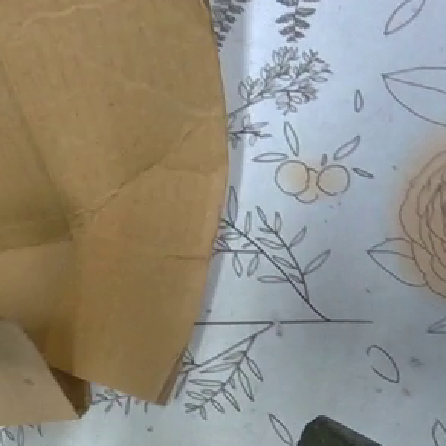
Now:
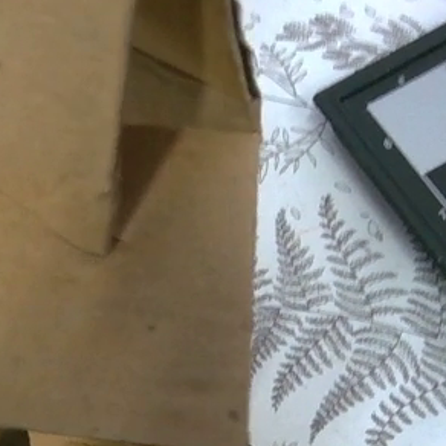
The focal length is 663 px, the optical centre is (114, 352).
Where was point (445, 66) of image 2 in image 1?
out of view
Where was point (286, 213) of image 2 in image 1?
out of view
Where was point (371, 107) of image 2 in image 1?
out of view
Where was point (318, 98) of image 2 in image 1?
out of view
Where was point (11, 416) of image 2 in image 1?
moved
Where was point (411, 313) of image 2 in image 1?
out of view
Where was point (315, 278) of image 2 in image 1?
out of view
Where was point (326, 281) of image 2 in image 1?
out of view
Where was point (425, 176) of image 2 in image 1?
out of view
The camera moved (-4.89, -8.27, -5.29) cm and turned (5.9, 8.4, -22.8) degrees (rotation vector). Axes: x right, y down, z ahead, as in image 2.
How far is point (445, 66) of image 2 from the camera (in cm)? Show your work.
Match in image 1: out of view, so can't triangulate
Depth ≈ 26.0 cm
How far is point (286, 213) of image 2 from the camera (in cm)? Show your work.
Match in image 1: out of view, so can't triangulate
Depth ≈ 27.4 cm
